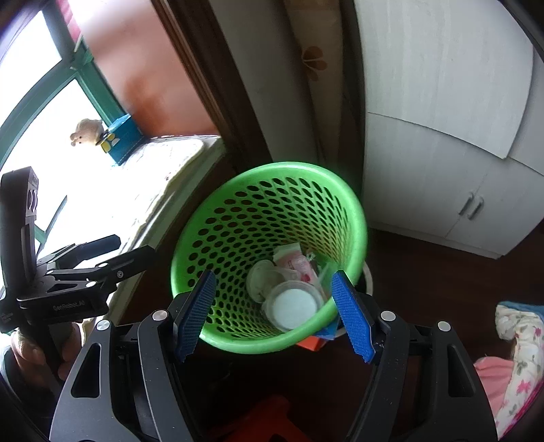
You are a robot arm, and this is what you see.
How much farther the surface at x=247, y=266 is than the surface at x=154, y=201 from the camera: 15.1 centimetres.
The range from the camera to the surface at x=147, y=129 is 42.5 centimetres.
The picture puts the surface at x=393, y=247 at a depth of 69.1 centimetres.
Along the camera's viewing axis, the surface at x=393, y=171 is 48.6 centimetres out.
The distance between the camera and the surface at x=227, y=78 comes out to 28.4 centimetres.
